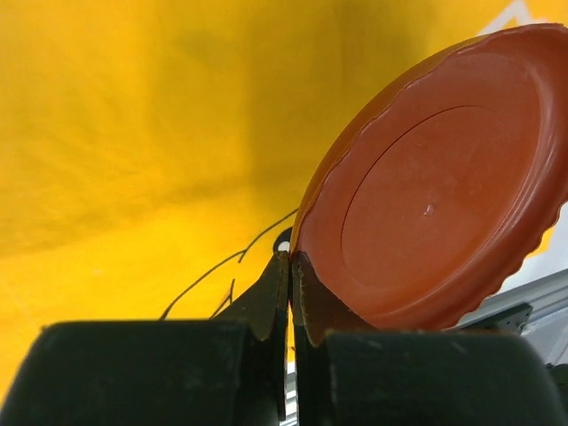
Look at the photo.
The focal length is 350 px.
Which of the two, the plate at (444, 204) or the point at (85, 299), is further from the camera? the point at (85, 299)
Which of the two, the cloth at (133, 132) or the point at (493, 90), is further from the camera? the cloth at (133, 132)
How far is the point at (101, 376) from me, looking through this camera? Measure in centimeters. about 3.1 cm
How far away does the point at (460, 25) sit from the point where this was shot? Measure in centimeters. about 22.6 cm
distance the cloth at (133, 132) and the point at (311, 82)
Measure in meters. about 0.104 m
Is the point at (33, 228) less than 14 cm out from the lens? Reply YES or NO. NO
